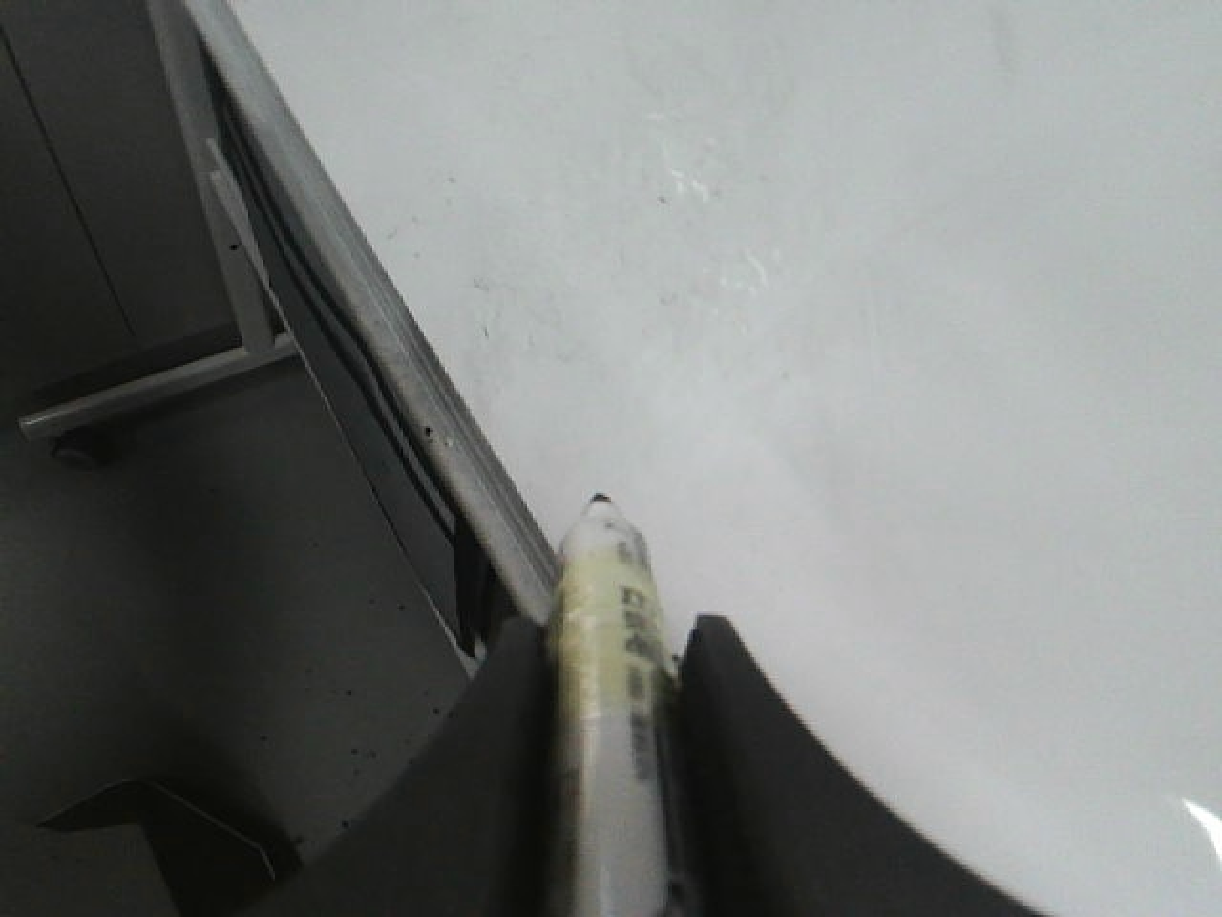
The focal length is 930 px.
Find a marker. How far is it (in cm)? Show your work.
Position in the image: (608, 650)
Endpoints: (557, 705), (661, 706)
Size in pixels = sqrt((661 - 557)**2 + (706 - 705)**2) = 104 px
Actual size ~ 1.1 cm
Distance from the camera = focal length * actual size / size in pixels = 930 * 1.1 / 104 = 9.8 cm
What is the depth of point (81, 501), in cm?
122.1
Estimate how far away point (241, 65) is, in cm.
39.4
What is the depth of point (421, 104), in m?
0.34
